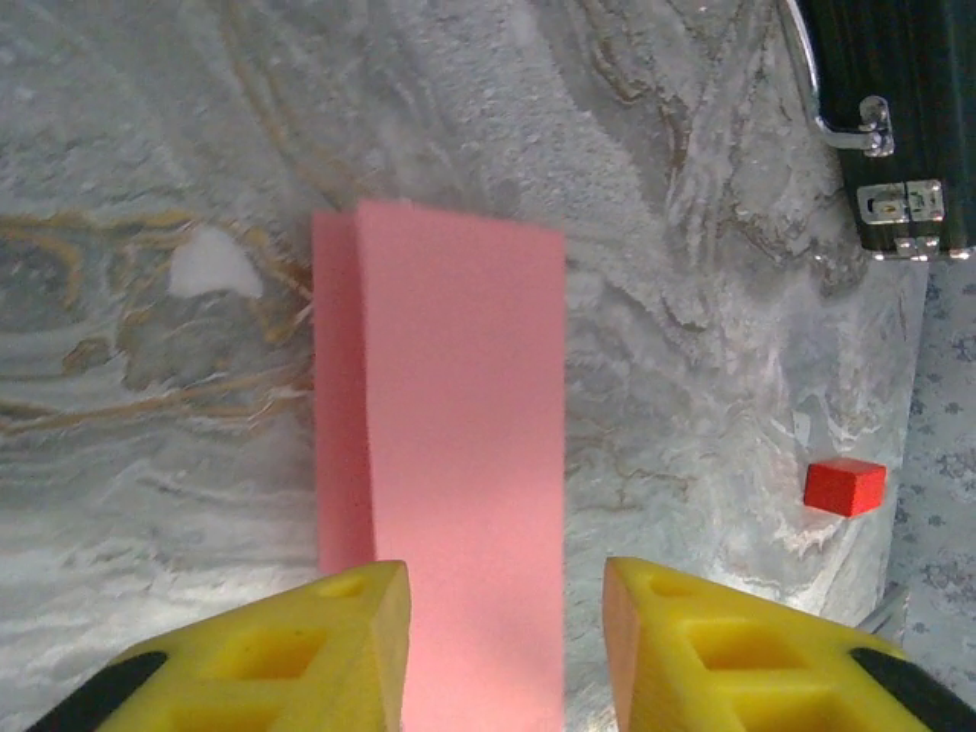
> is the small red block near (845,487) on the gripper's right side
Yes.
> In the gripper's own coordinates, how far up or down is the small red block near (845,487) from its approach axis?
Down: 0.165 m.
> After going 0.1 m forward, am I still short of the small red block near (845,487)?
Yes.
